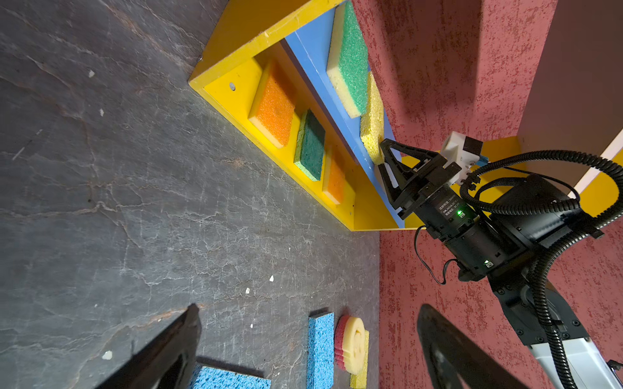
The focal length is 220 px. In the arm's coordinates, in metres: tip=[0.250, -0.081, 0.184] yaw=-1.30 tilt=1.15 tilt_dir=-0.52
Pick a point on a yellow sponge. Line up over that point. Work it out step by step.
Yellow sponge: pixel (373, 119)
Spot straight below the gripper: (126, 286)
Offset right in the image ≈ 0.210 m
Offset up in the image ≈ 0.201 m
Image right, in the arm's axes = (cos(yaw), sin(yaw)) = (cos(-1.30), sin(-1.30)) = (0.267, -0.964)
Image up, in the arm's axes = (-sin(yaw), cos(yaw)) = (0.964, 0.267)
Move = offset right * image right + offset up * image up = 0.210 * (0.267, -0.964) + 0.201 * (0.964, 0.267) = (0.250, -0.149) m
Goal = tip + move = (0.250, -0.081) + (0.250, -0.149) = (0.500, -0.230) m
Length of the move = sqrt(0.250^2 + (-0.149)^2) = 0.291 m
Lined up before the move (within 0.02 m)? 0.291 >= 0.02, so no
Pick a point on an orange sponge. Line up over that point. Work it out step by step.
Orange sponge: pixel (334, 180)
Spot straight below the gripper: (126, 286)
Offset right in the image ≈ 0.348 m
Offset up in the image ≈ 0.167 m
Image right, in the arm's axes = (cos(yaw), sin(yaw)) = (cos(-1.30), sin(-1.30)) = (0.267, -0.964)
Image up, in the arm's axes = (-sin(yaw), cos(yaw)) = (0.964, 0.267)
Move = offset right * image right + offset up * image up = 0.348 * (0.267, -0.964) + 0.167 * (0.964, 0.267) = (0.254, -0.291) m
Goal = tip + move = (0.250, -0.081) + (0.254, -0.291) = (0.504, -0.372) m
Length of the move = sqrt(0.254^2 + (-0.291)^2) = 0.386 m
Lined up before the move (within 0.02 m)? 0.386 >= 0.02, so no
